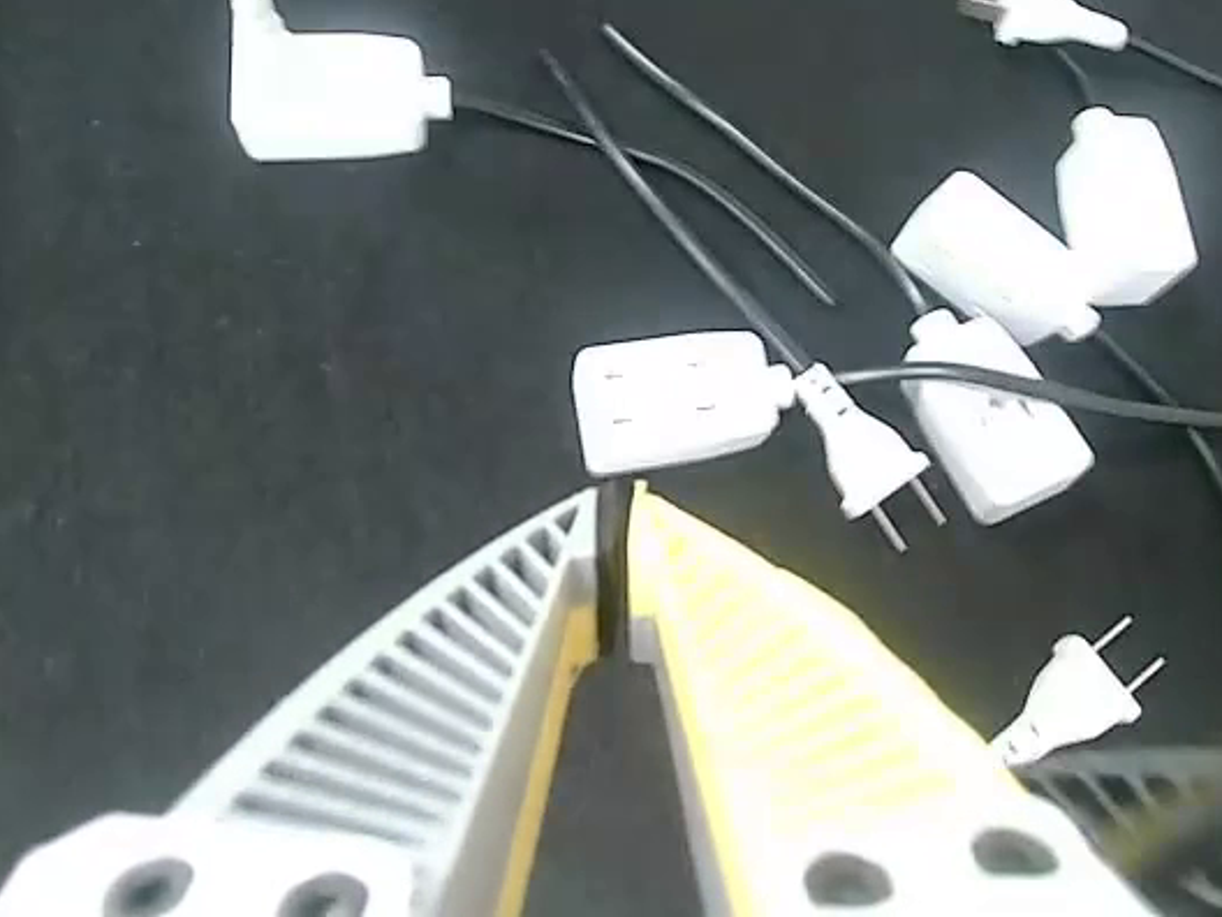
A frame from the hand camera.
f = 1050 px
Q: Picture-wise, does getting the white socket block at pixel x=970, y=244 to the plug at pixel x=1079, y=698 require moving it down or up?
A: down
Q: Is a gripper opening of 1 centimetre wide enough to fit around the white socket block at pixel x=970, y=244? (Y/N)
A: N
Q: For horizontal centring in the photo, must the plug travel left or right?
A: left
